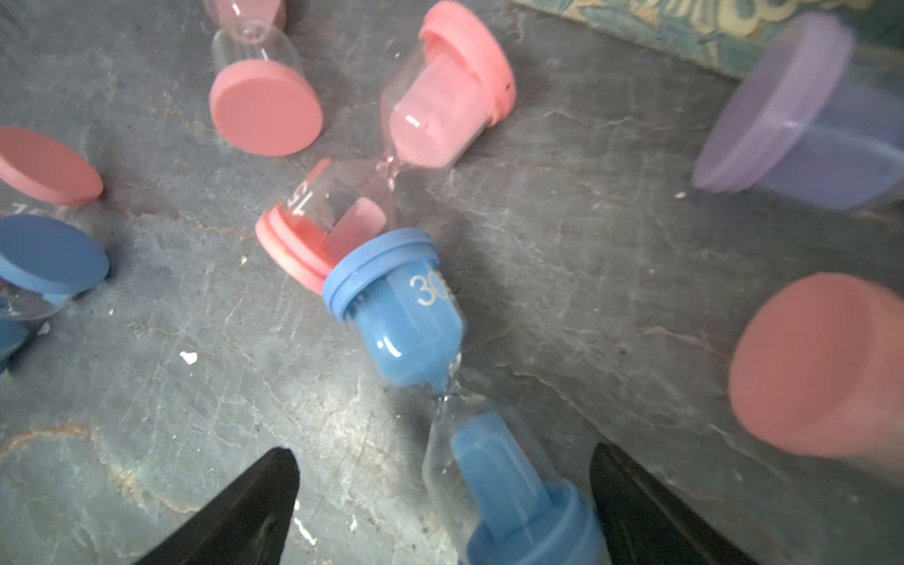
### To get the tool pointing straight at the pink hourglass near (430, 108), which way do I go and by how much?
left: 0.6 centimeters, up: 8.9 centimeters

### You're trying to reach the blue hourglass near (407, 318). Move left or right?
left

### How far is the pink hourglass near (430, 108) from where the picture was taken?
11.5 centimeters

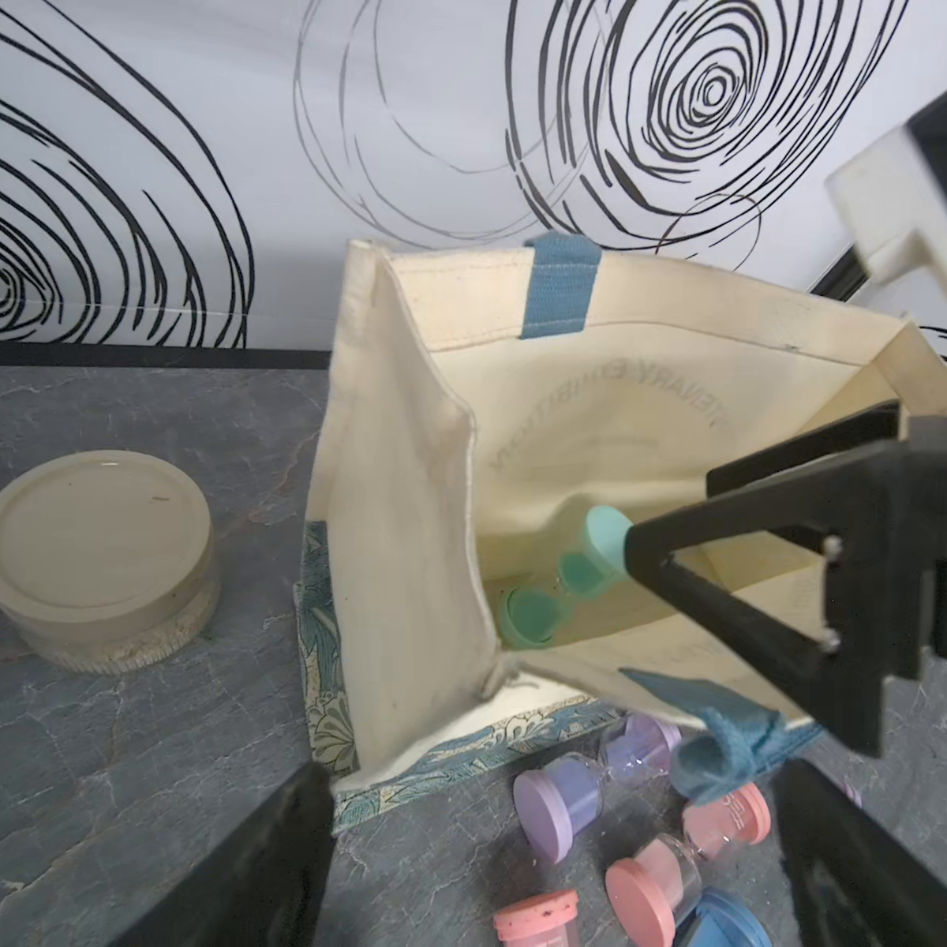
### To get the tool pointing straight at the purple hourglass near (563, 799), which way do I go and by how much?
right: 0.6 centimeters, down: 18.1 centimeters

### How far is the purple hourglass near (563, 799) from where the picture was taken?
28.1 centimeters

